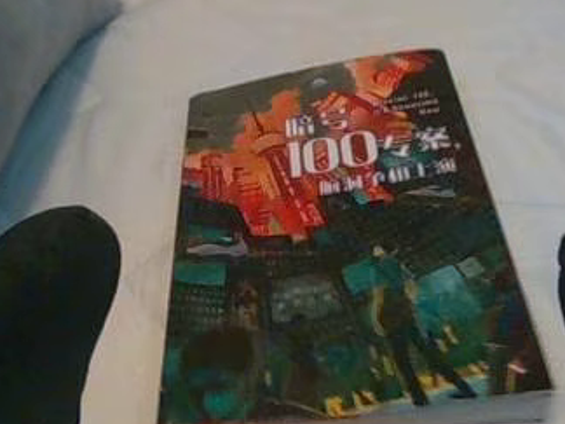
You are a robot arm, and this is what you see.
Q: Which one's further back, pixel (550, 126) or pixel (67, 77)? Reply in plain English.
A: Pixel (67, 77) is the more distant one.
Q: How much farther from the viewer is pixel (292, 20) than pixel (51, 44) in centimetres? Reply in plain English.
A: Looks like 6.8 centimetres.
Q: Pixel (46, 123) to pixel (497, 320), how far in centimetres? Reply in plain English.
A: About 28.0 centimetres.
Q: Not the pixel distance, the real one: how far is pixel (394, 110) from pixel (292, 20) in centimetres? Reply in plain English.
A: It comes to 13.1 centimetres.
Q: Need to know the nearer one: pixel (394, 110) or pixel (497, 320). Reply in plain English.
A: Pixel (497, 320) is closer.
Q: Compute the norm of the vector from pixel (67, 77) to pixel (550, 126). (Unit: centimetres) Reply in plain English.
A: Best guess: 29.1 centimetres.
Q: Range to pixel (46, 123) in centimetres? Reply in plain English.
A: Depth: 42.0 centimetres.
